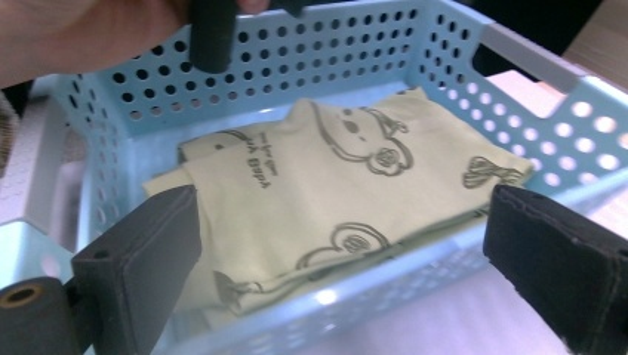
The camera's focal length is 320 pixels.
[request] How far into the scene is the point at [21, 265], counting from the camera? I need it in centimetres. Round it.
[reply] 10 cm
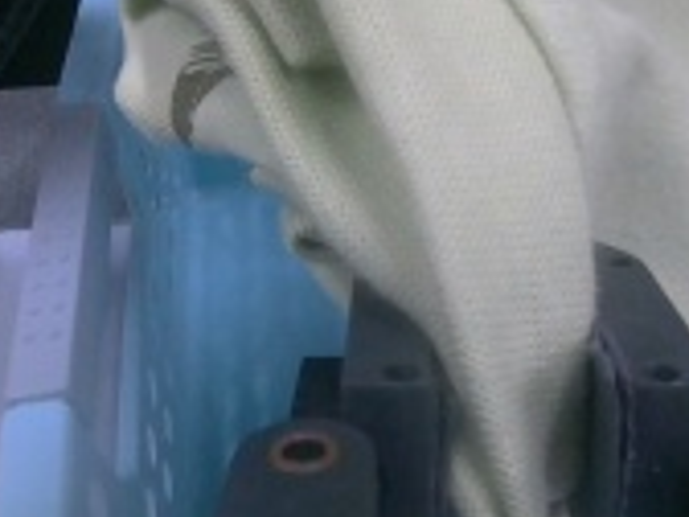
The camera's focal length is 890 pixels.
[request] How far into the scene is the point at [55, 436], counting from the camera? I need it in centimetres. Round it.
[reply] 15 cm
